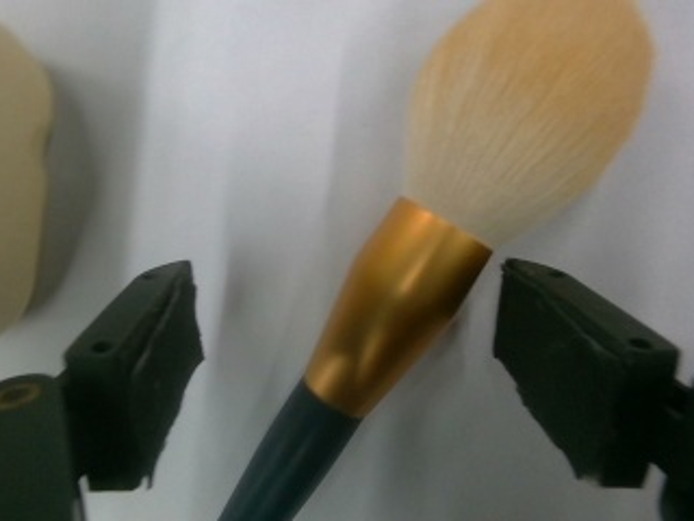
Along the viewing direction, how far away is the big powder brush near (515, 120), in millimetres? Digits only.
84
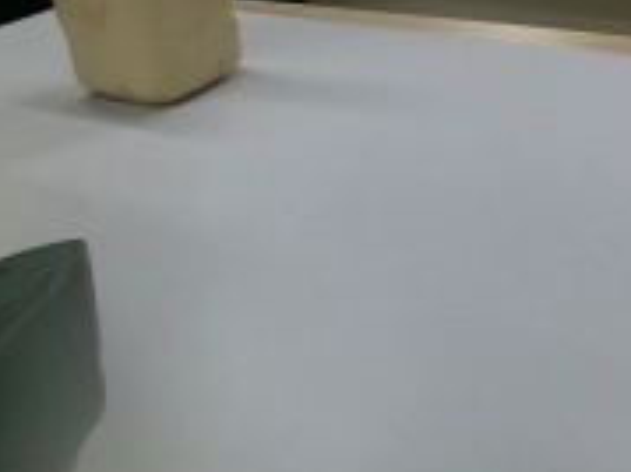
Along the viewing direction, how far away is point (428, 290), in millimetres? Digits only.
258
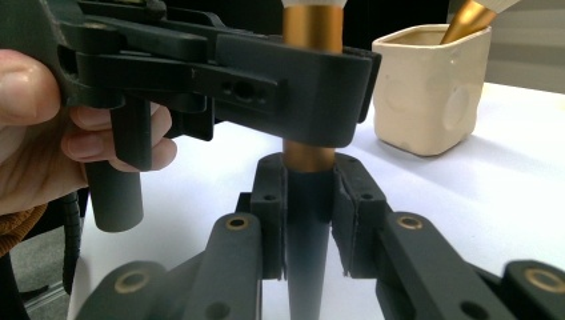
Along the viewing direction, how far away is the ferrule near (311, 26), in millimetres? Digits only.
67
